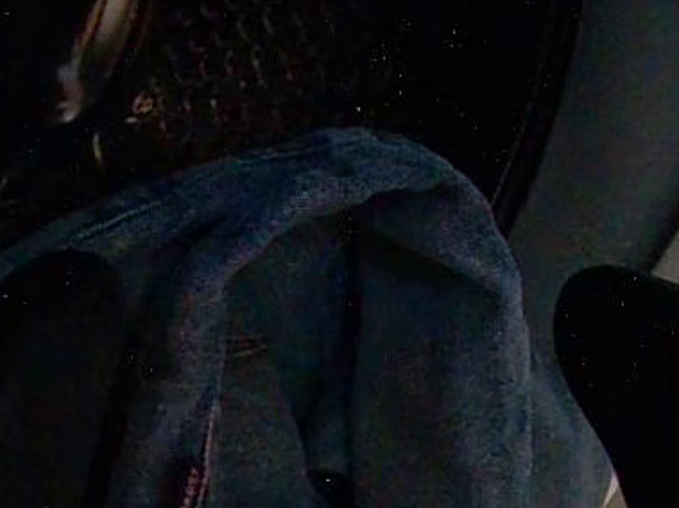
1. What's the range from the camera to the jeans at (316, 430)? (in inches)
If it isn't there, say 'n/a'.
8.5 in
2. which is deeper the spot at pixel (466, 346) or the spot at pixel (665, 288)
The spot at pixel (466, 346)
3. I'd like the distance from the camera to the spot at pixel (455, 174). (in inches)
8.2 in
